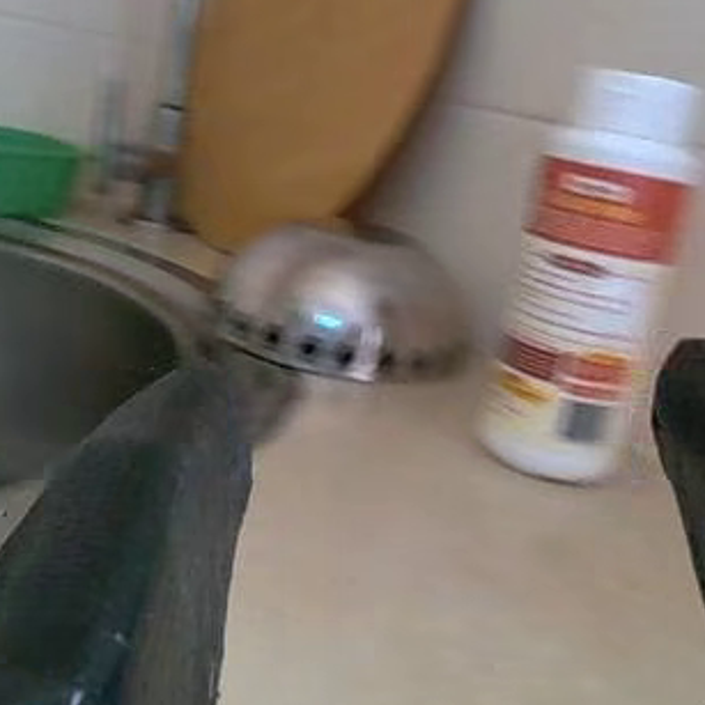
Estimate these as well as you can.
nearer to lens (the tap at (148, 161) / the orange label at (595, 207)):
the orange label
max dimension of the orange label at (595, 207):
0.048 meters
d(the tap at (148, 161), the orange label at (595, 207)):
0.371 meters
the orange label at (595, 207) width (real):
0.027 meters
